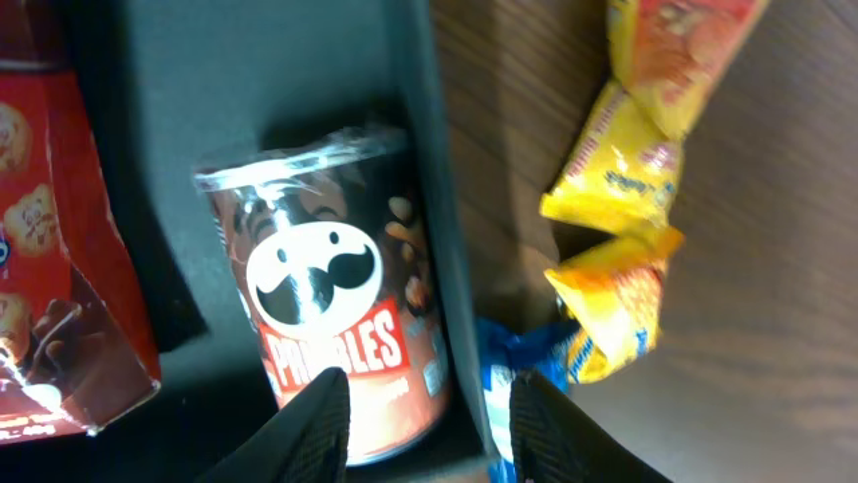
1. To move the yellow-orange packet near (677, 38) toward the middle of the image, do I slide it left or right?
Left
2. Would it be wrong to say the yellow-orange packet near (677, 38) is in the left half of the picture?
Yes
3. Suppose the photo fades out column by column, beginning on the left. Is the red Meiji box near (78, 354) gone before the middle of the picture?
Yes
4. A horizontal line sweeps up the photo from the bottom edge. Which of the yellow peanut-butter cracker packet near (611, 193) or the yellow-orange packet near (677, 38) does it touch first?
The yellow peanut-butter cracker packet
